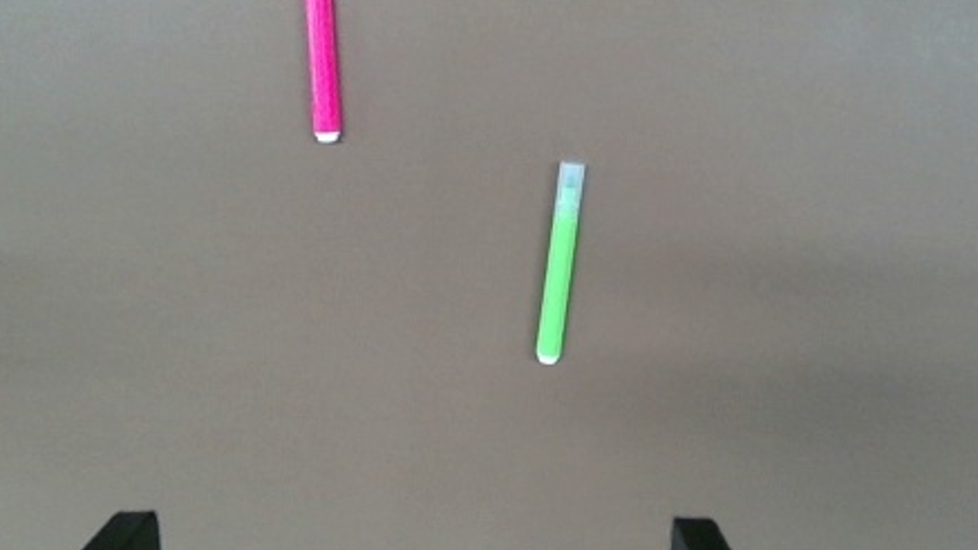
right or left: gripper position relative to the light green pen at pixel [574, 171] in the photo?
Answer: Left
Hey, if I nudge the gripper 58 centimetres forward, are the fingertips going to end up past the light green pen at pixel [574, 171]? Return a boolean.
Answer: True
